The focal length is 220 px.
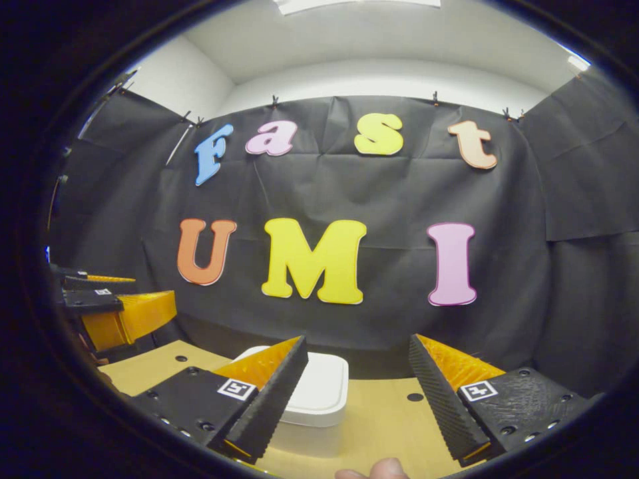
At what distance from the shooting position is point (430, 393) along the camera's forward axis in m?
0.071

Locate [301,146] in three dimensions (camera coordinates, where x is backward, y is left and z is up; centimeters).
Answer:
(-81.0, 9.0, 43.7)

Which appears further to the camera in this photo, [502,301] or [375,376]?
[375,376]

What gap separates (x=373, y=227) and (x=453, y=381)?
628 millimetres

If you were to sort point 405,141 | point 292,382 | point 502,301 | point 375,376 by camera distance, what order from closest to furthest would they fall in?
point 292,382
point 502,301
point 375,376
point 405,141

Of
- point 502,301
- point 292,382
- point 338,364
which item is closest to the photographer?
point 292,382

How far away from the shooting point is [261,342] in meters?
0.659

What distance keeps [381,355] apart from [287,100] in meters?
1.382

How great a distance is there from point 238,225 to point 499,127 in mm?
1249

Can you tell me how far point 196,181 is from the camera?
2.883ft

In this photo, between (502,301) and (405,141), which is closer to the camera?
(502,301)

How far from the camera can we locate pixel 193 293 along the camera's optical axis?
739 millimetres

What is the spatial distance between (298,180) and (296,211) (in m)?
0.143

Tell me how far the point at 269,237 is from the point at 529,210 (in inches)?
38.25

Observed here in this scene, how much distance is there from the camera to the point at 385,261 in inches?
25.06

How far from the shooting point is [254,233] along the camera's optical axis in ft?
2.491

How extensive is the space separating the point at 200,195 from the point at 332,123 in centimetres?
68.0

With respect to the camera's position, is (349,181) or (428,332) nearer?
(428,332)

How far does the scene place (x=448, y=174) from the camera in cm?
62.0

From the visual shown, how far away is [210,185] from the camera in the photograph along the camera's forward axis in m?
0.848

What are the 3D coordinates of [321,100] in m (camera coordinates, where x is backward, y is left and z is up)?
(-0.847, 0.037, 0.783)

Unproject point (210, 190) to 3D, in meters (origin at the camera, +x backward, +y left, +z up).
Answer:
(-0.843, 0.501, 0.245)

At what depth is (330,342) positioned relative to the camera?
0.616 meters
